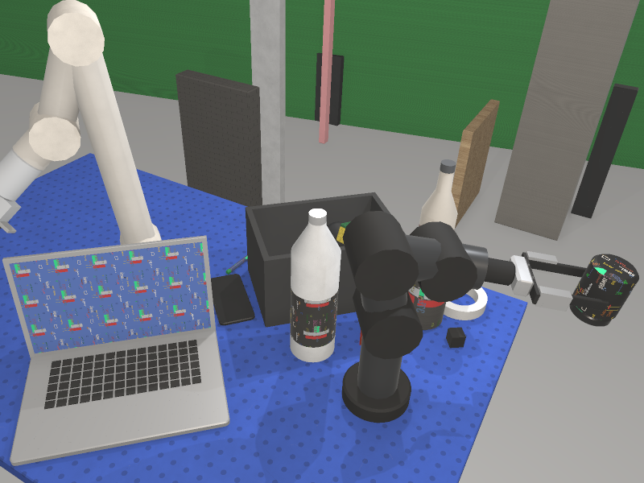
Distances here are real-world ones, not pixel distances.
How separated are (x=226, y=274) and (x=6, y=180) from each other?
492 mm

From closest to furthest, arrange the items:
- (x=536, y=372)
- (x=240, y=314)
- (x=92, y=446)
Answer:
(x=92, y=446)
(x=240, y=314)
(x=536, y=372)

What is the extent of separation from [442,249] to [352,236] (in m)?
0.156

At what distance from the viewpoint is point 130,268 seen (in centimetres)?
102.7

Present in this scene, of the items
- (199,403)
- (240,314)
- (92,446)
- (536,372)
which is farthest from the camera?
(536,372)

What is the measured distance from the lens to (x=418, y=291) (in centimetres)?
111.9

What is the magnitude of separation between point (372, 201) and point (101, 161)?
58.0cm

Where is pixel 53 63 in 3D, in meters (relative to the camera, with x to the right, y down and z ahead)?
(-0.433, -0.287, 0.914)

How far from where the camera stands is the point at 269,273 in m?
1.086

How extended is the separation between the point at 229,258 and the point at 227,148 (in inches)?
42.11

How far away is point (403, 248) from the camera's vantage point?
31.08 inches

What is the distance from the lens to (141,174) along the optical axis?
1.675 metres

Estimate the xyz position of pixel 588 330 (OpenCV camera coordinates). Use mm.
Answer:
(1215, 406, 2585)

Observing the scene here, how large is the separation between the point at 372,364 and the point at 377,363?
1.0cm

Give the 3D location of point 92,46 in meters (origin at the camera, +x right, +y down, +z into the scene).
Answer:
(-0.361, -0.308, 0.893)

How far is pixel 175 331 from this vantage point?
3.640 ft

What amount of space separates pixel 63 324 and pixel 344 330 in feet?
1.757

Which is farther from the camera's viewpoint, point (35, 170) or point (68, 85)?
point (35, 170)

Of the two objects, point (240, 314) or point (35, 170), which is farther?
point (240, 314)

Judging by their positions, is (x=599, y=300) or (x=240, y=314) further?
(x=240, y=314)

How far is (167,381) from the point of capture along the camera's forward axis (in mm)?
1019

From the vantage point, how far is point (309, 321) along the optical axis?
1.029 m

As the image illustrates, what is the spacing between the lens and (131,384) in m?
1.011
